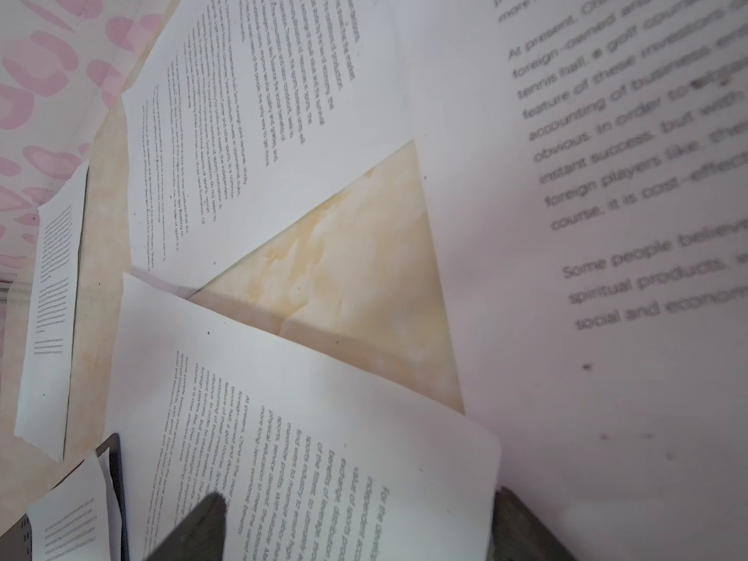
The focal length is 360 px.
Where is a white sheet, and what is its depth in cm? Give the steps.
Position in the image: (40, 423)
Opposite edges: (38, 447), (62, 187)
Size in the image = sqrt((62 - 38)^2 + (447 - 187)^2) = 261 px
Real size: about 29.6 cm
Depth = focal length * real size / size in the image = 360 * 29.6 / 261 = 40.8 cm
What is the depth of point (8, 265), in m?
0.64
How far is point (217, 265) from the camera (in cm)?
20.0
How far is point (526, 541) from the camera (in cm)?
7.5
